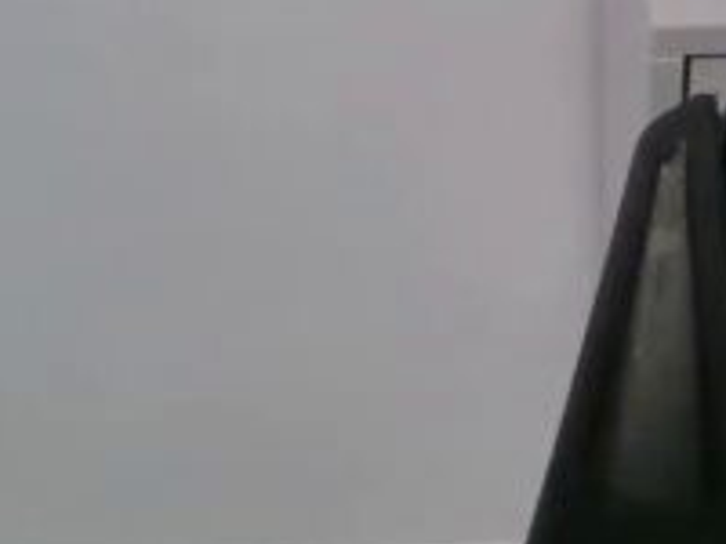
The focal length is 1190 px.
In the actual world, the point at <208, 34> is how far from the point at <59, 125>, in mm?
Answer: 100
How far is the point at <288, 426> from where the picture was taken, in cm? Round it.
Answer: 82
